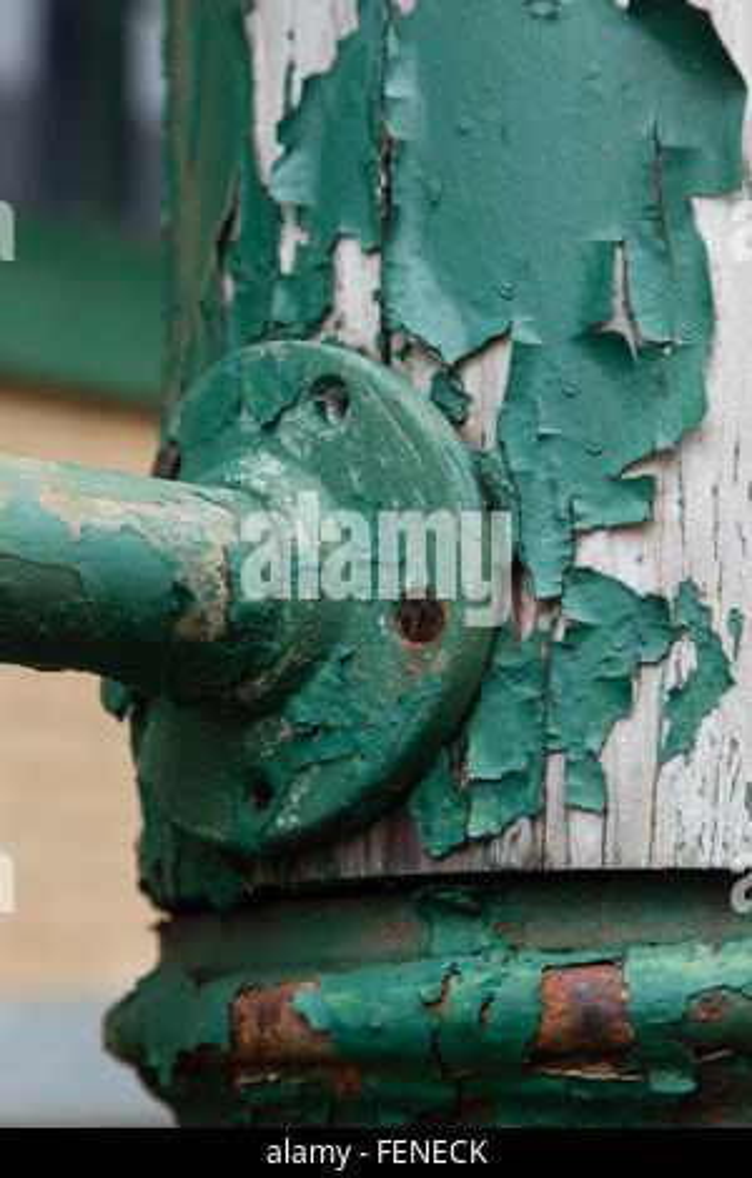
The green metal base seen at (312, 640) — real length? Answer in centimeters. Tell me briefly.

Looks like 10.0 centimetres.

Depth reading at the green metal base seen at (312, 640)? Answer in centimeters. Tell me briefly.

Depth: 46.9 centimetres.

